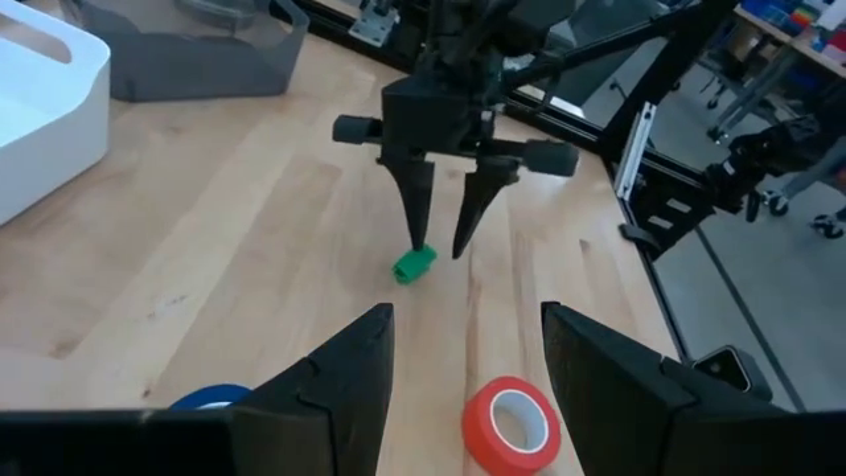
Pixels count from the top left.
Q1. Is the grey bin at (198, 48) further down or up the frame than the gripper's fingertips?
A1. Up

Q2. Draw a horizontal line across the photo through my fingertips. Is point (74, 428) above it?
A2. No

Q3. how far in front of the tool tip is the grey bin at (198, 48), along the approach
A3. 12.4 inches

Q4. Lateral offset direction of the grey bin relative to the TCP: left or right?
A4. Left

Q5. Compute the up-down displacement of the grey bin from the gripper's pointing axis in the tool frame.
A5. Up: 3.5 inches

